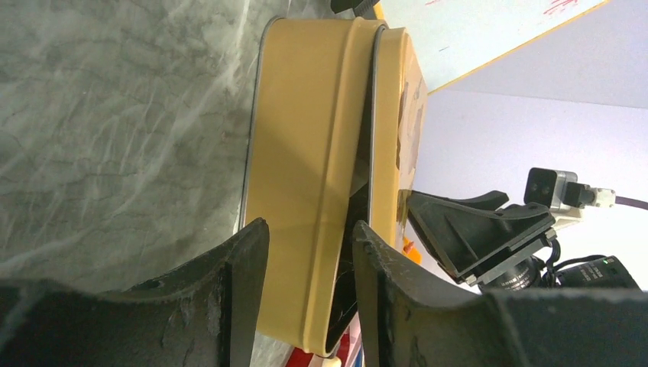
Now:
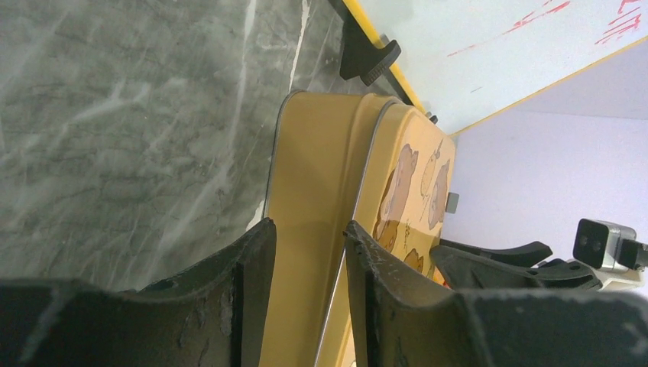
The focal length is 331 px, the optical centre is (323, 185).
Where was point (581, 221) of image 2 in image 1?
[532, 169]
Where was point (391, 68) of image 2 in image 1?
[375, 6]
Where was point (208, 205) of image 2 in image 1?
[216, 102]
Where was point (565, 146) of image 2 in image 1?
[508, 123]
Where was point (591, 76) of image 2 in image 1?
[533, 56]
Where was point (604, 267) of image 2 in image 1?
[552, 208]
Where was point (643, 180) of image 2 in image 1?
[569, 153]
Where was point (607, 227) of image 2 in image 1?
[555, 172]
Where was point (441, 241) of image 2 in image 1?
[413, 192]
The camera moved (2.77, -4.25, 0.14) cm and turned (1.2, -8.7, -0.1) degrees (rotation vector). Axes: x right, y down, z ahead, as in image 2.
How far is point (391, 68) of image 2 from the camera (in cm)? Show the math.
Match in image 1: (375, 6)
Lens distortion: small
Corrected for the turn = (375, 6) rotated by (-1.2, 8.7, 0.1) degrees = (428, 9)
Disparity in y = 9 - 68 = -59 px
Pixels from centre = 9 - 185 = -176 px
Depth = (focal length * move down - pixels from centre * move ahead) / disparity = (331 * (-4.25) - (-176) * 0.14) / (-59) = (-1406.75 - (-24.64)) / (-59) = -1382.11 / (-59) = 23.4 cm
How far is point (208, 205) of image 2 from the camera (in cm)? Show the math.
Match in image 1: (216, 102)
Lens distortion: small
Corrected for the turn = (216, 102) rotated by (-1.2, 8.7, 0.1) degrees = (270, 112)
Disparity in y = 112 - 205 = -93 px
Pixels from centre = 112 - 185 = -73 px
Depth = (focal length * move down - pixels from centre * move ahead) / disparity = (331 * (-4.25) - (-73) * 0.14) / (-93) = (-1406.75 - (-10.22)) / (-93) = -1396.53 / (-93) = 15.0 cm
